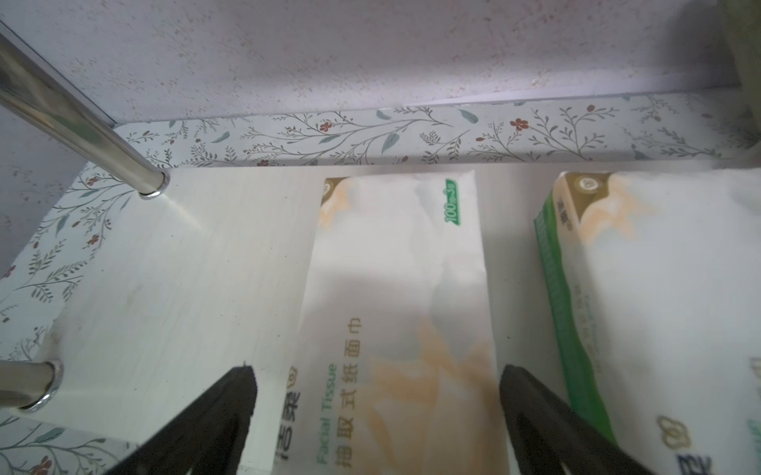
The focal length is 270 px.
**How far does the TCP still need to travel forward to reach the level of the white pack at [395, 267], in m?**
Looks like 0.04 m.

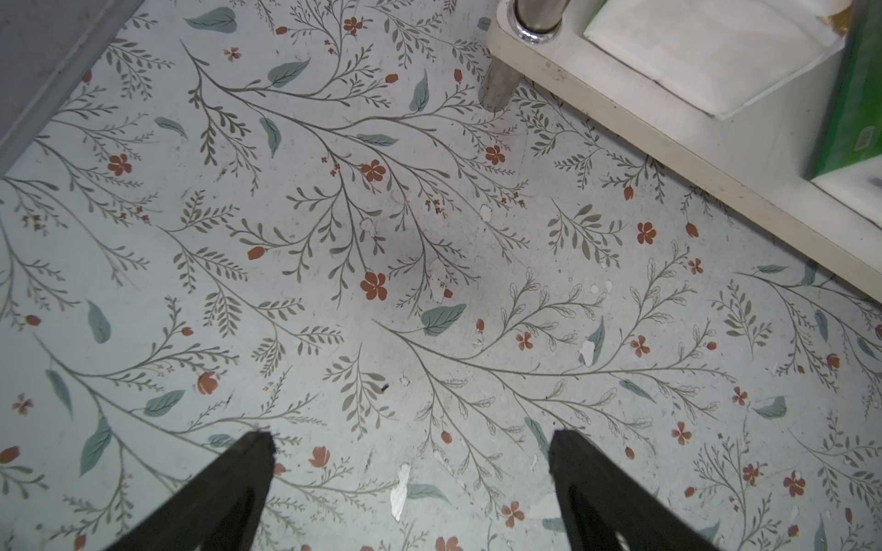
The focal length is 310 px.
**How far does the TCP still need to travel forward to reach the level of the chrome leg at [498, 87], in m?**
Looks like 0.18 m.

